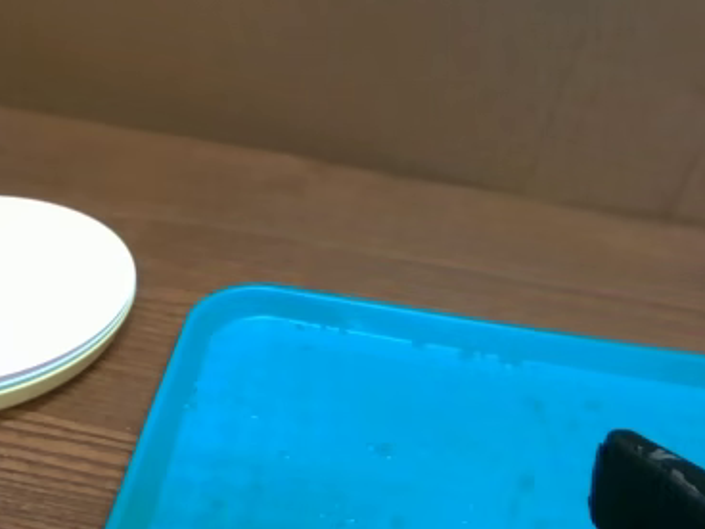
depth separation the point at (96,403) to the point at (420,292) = 5.6 in
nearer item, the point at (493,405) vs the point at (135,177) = the point at (493,405)
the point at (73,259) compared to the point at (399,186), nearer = the point at (73,259)
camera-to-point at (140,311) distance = 14.6 in
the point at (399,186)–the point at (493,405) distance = 10.9 in
